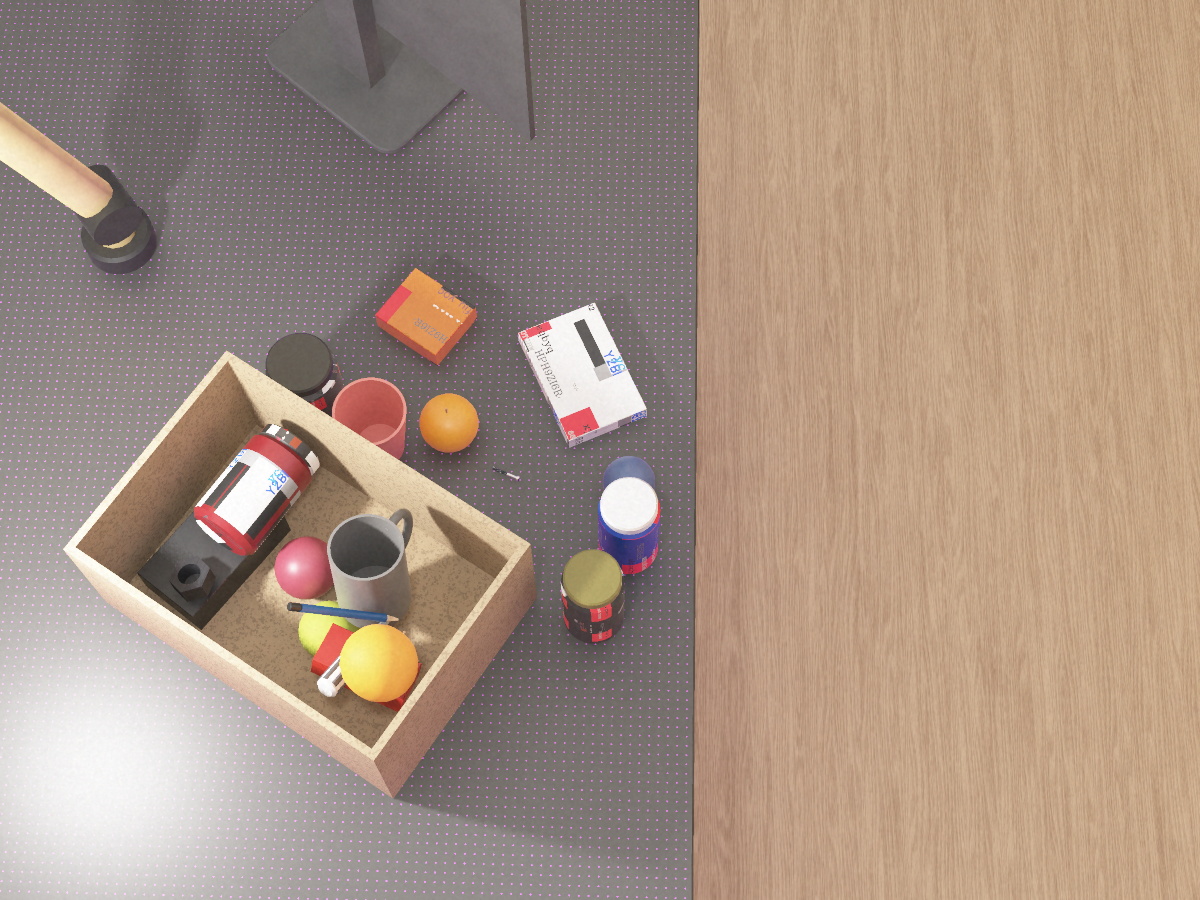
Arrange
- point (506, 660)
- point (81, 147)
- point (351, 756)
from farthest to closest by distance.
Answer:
1. point (81, 147)
2. point (506, 660)
3. point (351, 756)

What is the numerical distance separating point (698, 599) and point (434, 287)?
2.601ft

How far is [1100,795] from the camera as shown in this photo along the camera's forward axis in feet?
8.548

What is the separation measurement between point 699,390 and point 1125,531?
660 mm

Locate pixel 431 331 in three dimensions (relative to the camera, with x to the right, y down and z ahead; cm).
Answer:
(-18.8, -13.2, 209.6)

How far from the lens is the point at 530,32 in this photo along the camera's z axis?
228.1 centimetres

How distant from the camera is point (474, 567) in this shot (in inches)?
79.41

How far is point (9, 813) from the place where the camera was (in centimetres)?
192.2

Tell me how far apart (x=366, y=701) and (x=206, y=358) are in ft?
1.458

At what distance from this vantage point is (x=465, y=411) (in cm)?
203.1

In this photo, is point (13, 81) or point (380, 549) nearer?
point (380, 549)

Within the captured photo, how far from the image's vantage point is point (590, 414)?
6.775 ft

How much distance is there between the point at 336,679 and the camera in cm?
183.6

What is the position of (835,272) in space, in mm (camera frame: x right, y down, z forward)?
(366, -276, 2919)

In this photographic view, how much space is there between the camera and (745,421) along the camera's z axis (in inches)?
111.18

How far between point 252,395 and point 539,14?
2.083ft

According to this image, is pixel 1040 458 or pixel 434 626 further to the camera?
pixel 1040 458
